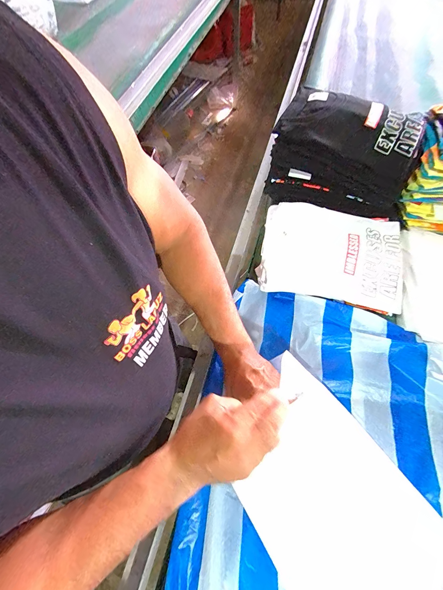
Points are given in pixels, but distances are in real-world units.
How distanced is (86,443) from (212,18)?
1854mm

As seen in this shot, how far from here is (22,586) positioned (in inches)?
8.11

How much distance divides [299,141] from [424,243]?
1.215 feet

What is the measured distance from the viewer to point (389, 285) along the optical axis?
514 mm

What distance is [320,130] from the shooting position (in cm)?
50.2

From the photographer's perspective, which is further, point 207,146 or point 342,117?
point 207,146

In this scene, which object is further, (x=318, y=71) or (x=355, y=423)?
(x=318, y=71)

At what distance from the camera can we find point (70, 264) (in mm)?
175

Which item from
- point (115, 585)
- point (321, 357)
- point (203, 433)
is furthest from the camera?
point (115, 585)

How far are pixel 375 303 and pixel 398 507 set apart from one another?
0.329 m

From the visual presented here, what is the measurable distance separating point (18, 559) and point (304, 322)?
1.581ft

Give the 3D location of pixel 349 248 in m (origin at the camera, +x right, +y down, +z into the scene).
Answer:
(0.269, -0.097, 0.534)

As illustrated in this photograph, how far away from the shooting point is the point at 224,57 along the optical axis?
2166 mm

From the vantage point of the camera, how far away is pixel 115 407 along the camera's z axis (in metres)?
0.245

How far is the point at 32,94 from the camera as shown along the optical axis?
156 mm

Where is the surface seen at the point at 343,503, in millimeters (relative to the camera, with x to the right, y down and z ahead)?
(182, 310, 378)

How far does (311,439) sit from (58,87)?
0.502 metres

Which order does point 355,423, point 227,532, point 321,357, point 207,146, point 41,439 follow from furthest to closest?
1. point 207,146
2. point 321,357
3. point 355,423
4. point 227,532
5. point 41,439

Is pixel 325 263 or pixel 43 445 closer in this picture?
pixel 43 445

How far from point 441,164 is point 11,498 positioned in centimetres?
78.1

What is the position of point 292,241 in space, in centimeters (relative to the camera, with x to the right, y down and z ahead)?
(15.3, -11.6, 54.6)

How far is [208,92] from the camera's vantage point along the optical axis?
2.263m

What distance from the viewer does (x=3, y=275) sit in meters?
0.140
